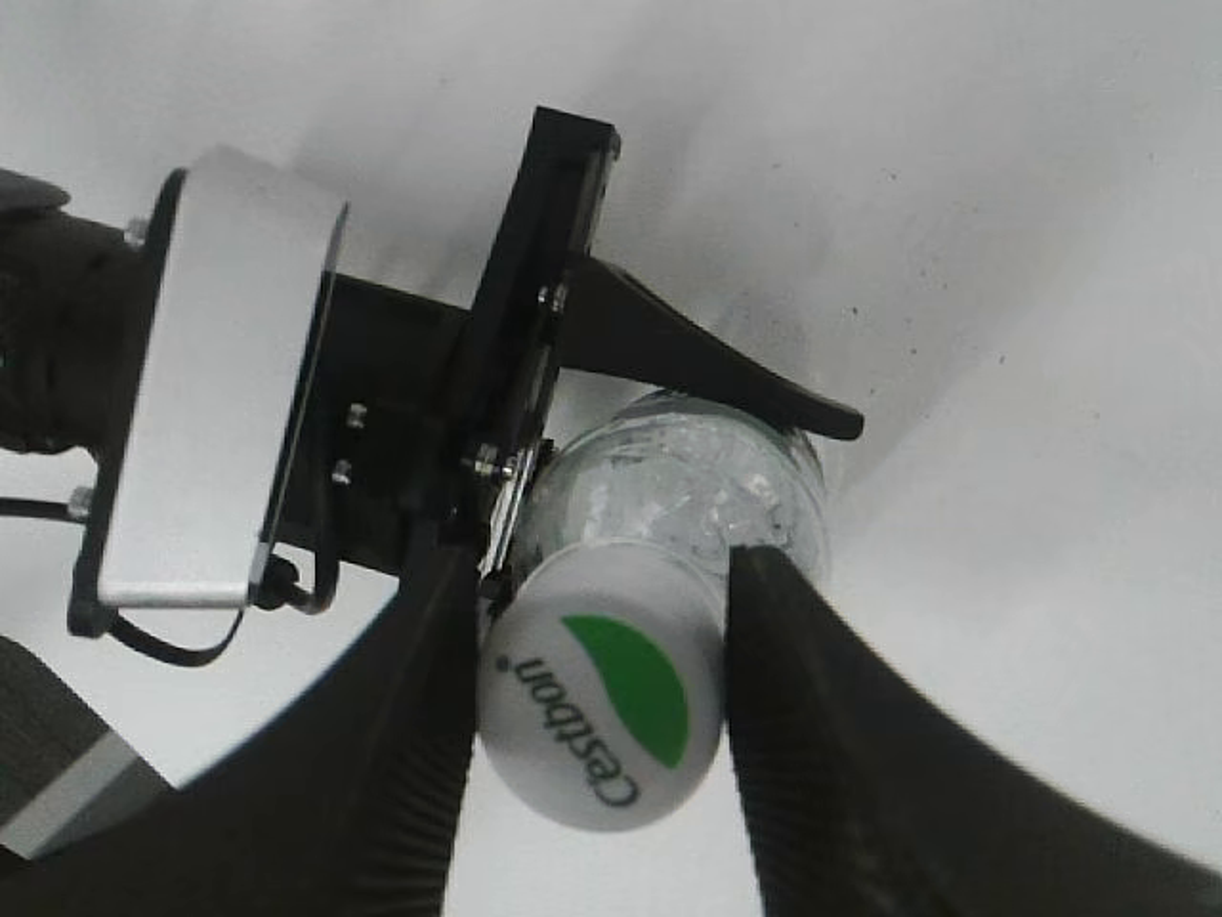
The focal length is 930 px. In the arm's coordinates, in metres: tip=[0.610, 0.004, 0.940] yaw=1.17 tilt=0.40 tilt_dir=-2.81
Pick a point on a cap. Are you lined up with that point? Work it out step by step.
Cap: at (602, 713)
Spot straight below the gripper: (606, 619)
Error right in the image: about 0.003 m
Error up in the image: about -0.005 m
Image right, in the arm's axes = (cos(yaw), sin(yaw)) = (cos(1.17), sin(1.17)) = (0.390, 0.921)
Image up, in the arm's axes = (-sin(yaw), cos(yaw)) = (-0.921, 0.390)
Move = error right * image right + error up * image up = 0.003 * (0.390, 0.921) + (-0.005) * (-0.921, 0.390) = (0.006, 0.001) m
New position = tip + move = (0.610, 0.004) + (0.006, 0.001) = (0.616, 0.005) m
Distance to move = sqrt(0.006^2 + 0.001^2) = 0.006 m
Lined up (within 0.02 m)? 0.006 < 0.02, so yes
